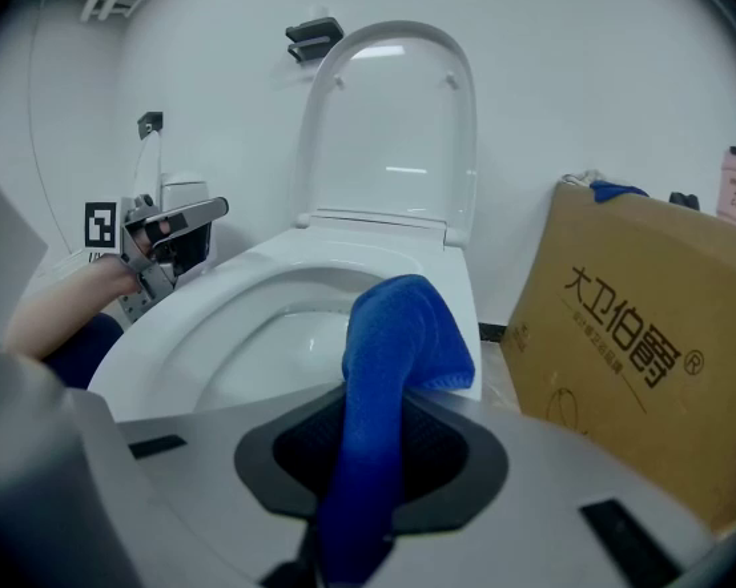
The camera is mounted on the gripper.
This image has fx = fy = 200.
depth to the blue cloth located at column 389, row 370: 9.2 cm
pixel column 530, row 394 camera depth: 47.9 cm
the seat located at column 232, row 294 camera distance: 23.6 cm
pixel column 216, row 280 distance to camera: 24.0 cm
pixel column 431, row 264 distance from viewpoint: 29.5 cm
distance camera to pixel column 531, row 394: 47.2 cm
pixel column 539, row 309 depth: 51.6 cm
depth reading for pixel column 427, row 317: 11.1 cm
